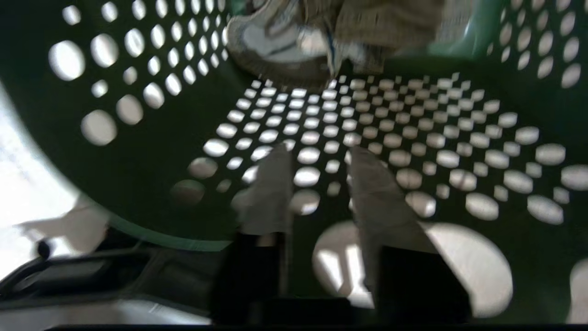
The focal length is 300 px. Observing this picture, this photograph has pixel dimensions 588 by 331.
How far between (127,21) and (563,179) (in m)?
0.293

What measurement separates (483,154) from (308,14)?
0.253m

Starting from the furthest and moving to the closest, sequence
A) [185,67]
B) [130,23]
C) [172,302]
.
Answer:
1. [172,302]
2. [185,67]
3. [130,23]

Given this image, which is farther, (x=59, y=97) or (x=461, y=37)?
(x=461, y=37)

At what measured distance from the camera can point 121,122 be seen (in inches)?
7.24

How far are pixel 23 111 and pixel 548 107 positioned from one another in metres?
0.346

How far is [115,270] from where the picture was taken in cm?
35.9

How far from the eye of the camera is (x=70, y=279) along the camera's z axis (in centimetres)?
35.1

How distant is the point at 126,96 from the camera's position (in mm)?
192

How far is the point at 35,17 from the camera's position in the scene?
0.139 meters

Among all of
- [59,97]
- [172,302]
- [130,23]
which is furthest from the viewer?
[172,302]

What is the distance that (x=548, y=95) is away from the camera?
25.0cm

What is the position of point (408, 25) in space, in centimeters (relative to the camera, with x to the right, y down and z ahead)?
(13.4, -16.4, 35.2)

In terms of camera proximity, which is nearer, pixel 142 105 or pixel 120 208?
pixel 120 208

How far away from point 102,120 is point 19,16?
0.057 meters

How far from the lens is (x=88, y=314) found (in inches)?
12.57

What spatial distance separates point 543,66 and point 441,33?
12.7cm

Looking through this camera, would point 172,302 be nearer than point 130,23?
No

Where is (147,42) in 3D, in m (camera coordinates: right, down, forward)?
(-0.105, -0.087, 0.213)

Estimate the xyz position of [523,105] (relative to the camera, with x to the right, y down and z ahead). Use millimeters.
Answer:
(196, -51, 255)

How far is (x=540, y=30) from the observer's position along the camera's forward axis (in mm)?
274

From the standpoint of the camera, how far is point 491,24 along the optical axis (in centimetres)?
33.7

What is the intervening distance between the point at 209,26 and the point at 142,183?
18.0 cm
